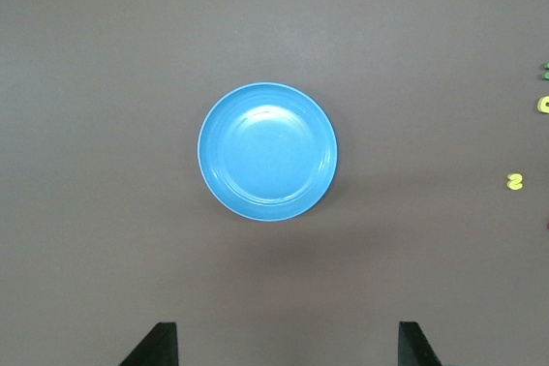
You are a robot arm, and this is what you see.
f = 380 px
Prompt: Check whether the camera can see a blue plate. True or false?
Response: True

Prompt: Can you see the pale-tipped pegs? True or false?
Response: False

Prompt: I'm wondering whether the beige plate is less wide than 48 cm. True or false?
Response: I can't tell, because I don't see any beige plate.

